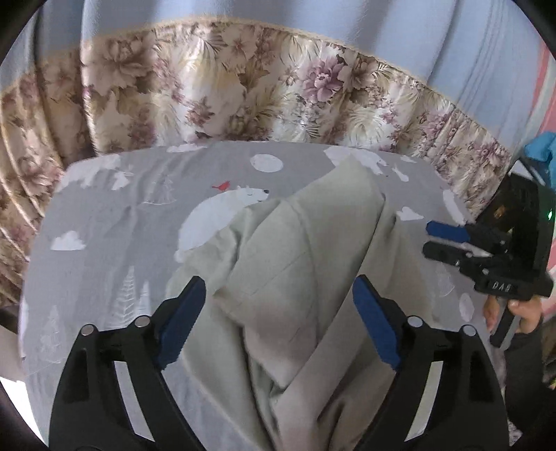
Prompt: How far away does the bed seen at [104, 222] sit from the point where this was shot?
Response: 24 cm.

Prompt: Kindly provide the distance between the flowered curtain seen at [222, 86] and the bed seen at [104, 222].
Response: 31 cm.

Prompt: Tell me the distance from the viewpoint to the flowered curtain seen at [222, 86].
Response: 33 cm.

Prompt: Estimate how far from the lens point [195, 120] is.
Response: 36 cm.

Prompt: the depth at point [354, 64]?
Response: 38 cm.

